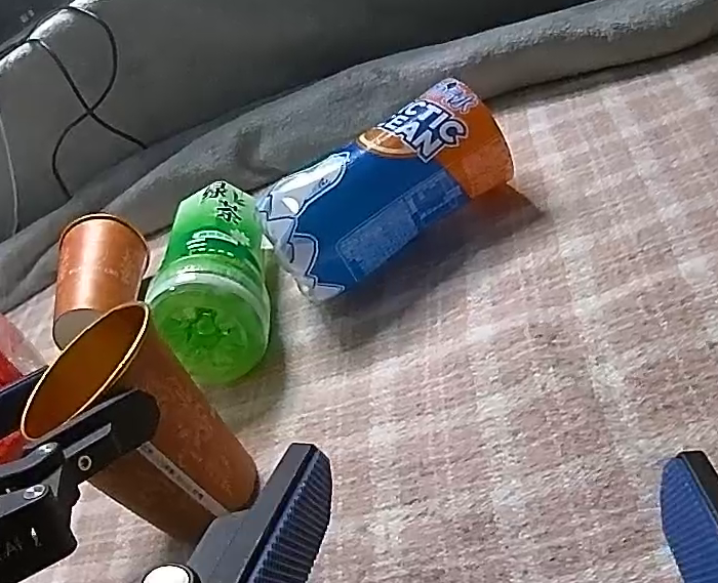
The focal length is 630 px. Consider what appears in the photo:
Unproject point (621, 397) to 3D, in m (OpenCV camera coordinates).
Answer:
(0.093, 0.038, 0.211)

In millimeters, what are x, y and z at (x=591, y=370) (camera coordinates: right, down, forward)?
(86, 30, 225)

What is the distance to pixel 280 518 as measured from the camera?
0.10 m

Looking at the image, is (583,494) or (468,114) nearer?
(583,494)

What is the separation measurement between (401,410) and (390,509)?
4.6cm

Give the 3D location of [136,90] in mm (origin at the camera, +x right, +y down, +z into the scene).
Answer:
(-191, -164, 490)

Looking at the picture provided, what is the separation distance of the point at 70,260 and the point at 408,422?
0.916ft

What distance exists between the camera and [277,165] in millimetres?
464

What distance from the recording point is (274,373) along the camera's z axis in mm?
317

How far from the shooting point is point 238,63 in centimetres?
47.0

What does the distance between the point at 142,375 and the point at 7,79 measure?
428mm

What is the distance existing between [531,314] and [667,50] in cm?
22.7

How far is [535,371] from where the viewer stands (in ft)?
0.77

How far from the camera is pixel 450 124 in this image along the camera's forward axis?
30.0 cm

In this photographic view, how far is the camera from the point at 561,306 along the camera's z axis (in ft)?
0.84

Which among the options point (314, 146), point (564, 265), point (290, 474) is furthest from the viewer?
point (314, 146)

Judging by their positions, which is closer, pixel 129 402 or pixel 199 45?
pixel 129 402

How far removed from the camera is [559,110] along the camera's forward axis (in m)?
0.37

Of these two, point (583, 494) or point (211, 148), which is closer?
point (583, 494)

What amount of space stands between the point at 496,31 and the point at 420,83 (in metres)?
0.06

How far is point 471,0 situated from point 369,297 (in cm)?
24.5

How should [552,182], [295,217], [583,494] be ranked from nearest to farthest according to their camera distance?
[583,494]
[295,217]
[552,182]

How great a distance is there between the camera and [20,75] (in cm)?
48.4
